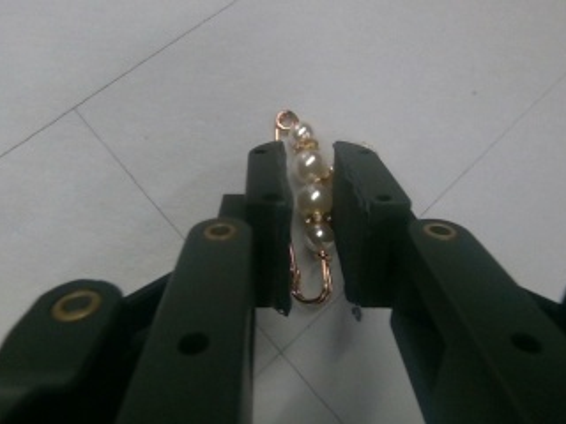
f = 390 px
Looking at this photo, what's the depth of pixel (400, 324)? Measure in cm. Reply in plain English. Along the camera's viewing axis, pixel (400, 324) is 7.7 cm out.
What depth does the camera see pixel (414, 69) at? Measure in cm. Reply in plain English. From the viewpoint of this photo, pixel (414, 69) is 12.4 cm away.
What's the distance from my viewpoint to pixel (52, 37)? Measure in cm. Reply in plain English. From where the picture was taken, pixel (52, 37) is about 12.0 cm away.
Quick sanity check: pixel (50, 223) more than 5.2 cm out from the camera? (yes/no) Yes
